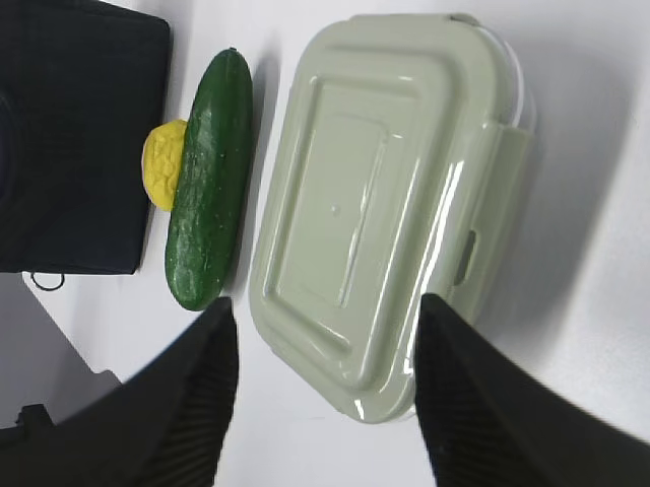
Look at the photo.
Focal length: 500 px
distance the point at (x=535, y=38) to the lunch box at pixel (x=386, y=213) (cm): 9.3
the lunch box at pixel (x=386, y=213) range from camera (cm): 16.6
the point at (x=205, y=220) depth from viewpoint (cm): 31.9
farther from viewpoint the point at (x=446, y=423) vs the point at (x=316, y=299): point at (x=316, y=299)
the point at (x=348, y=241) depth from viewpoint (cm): 18.0
